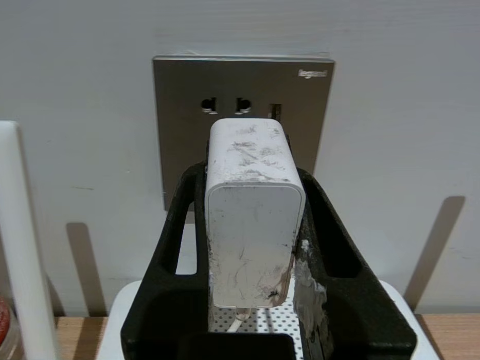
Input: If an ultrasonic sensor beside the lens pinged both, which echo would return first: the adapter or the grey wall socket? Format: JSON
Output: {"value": "the adapter"}
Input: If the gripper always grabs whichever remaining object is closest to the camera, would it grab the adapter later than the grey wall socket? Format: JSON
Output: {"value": "no"}
